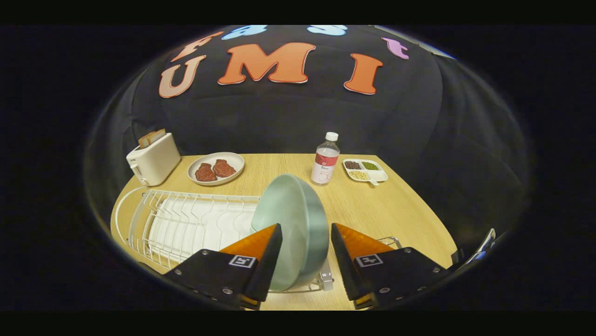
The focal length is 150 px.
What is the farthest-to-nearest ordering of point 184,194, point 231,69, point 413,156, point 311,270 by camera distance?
point 413,156 → point 231,69 → point 184,194 → point 311,270

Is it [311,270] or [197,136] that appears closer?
[311,270]

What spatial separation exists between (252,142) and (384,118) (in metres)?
0.571

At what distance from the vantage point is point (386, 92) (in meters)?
0.470

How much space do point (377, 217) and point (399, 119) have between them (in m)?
0.530

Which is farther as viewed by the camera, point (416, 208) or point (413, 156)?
point (413, 156)

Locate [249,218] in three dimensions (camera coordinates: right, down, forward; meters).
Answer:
(-0.115, 0.111, 0.308)

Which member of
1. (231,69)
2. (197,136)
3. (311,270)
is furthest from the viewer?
(197,136)

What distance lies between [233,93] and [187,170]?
34.7 centimetres

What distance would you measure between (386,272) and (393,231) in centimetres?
32.5

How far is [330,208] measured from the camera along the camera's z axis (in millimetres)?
368

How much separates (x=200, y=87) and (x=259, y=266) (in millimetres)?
629

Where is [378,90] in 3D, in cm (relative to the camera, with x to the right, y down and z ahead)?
(30.5, -38.0, 46.5)

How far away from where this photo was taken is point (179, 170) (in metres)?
0.413

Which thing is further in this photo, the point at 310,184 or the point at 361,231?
the point at 310,184

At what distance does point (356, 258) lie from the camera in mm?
70

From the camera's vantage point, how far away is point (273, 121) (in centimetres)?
52.1

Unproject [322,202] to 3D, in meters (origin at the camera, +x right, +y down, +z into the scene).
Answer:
(0.053, 0.082, 0.386)

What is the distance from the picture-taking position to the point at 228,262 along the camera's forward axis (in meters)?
0.066

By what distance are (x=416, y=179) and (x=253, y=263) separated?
1.025 m

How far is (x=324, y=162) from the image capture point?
37.9 cm

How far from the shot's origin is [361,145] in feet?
2.077

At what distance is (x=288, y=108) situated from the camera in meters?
0.496
